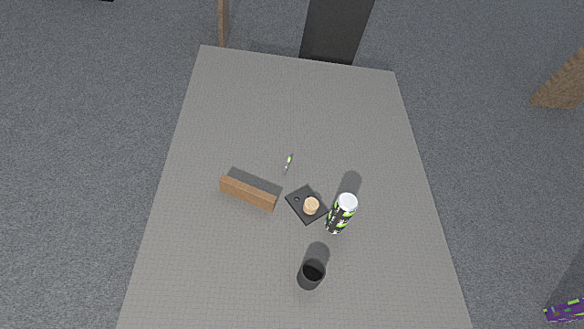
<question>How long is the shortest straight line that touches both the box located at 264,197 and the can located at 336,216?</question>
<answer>141 mm</answer>
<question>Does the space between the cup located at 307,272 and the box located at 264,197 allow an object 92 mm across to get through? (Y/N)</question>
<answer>Y</answer>
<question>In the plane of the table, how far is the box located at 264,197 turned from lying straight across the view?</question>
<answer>21°</answer>
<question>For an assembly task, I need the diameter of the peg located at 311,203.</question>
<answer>40 mm</answer>
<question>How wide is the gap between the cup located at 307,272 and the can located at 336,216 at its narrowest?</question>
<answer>108 mm</answer>
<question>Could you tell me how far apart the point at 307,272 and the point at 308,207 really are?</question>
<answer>164 mm</answer>
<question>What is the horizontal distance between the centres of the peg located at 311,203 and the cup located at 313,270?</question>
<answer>188 mm</answer>
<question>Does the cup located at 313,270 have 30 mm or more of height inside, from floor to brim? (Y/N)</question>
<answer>Y</answer>
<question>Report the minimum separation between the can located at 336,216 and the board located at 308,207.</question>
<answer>12 mm</answer>
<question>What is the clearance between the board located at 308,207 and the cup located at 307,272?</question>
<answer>109 mm</answer>
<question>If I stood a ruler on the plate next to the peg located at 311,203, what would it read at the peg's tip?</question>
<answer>26 mm</answer>
